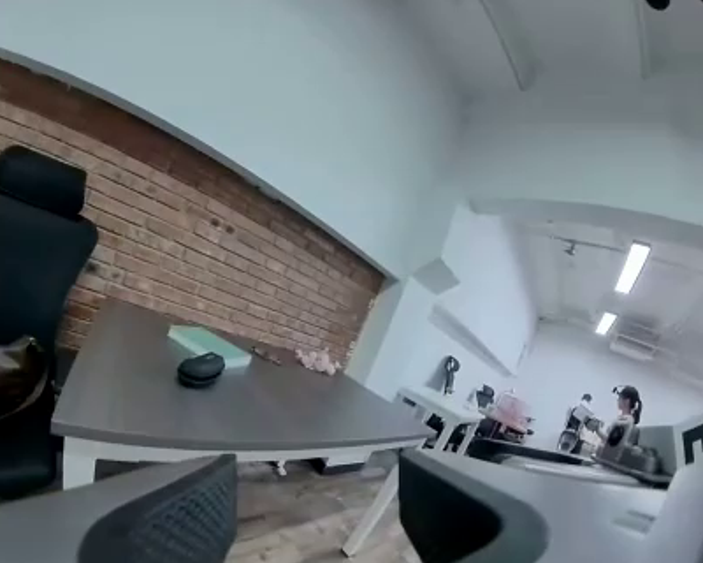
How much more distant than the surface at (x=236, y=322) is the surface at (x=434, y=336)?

Close to 4.8 feet.

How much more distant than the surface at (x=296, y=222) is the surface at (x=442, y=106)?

Close to 1.8 feet.

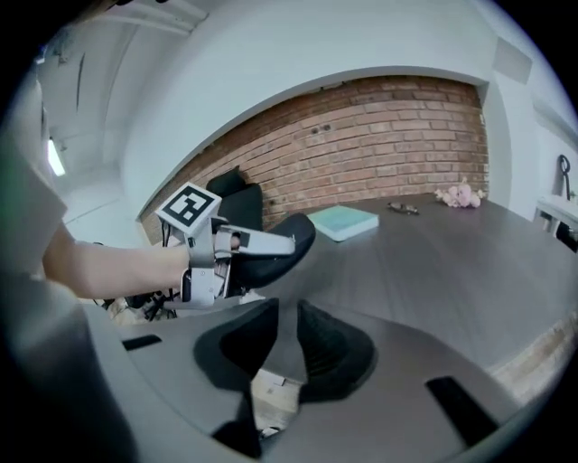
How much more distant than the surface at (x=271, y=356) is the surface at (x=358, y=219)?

Close to 0.9 feet.

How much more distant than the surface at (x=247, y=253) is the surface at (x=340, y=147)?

Close to 1.6 feet.

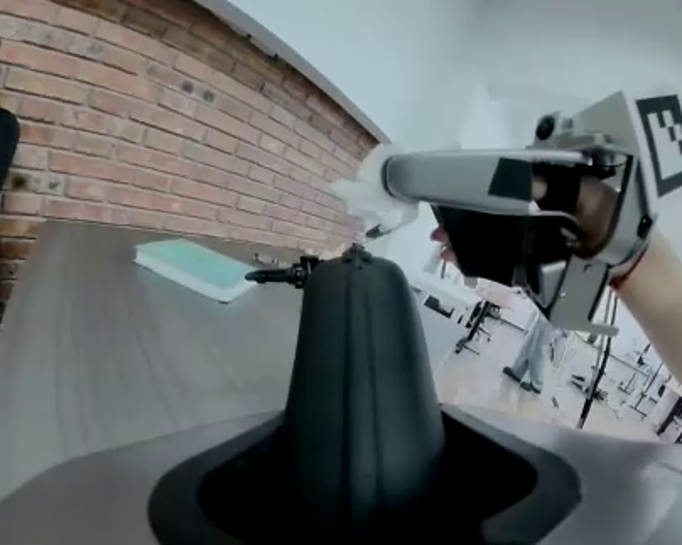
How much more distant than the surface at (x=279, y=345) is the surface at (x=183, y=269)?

Close to 0.2 feet.

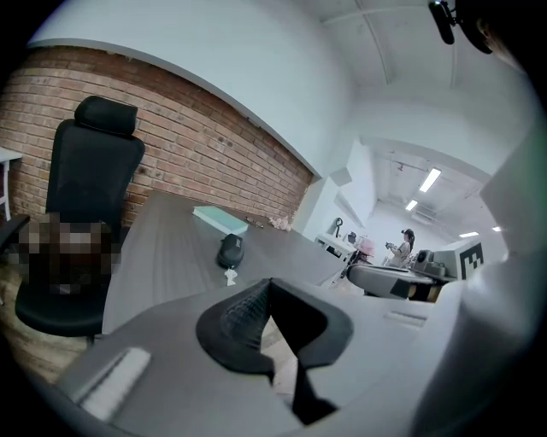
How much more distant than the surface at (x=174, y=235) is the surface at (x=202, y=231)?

Close to 0.4 feet.

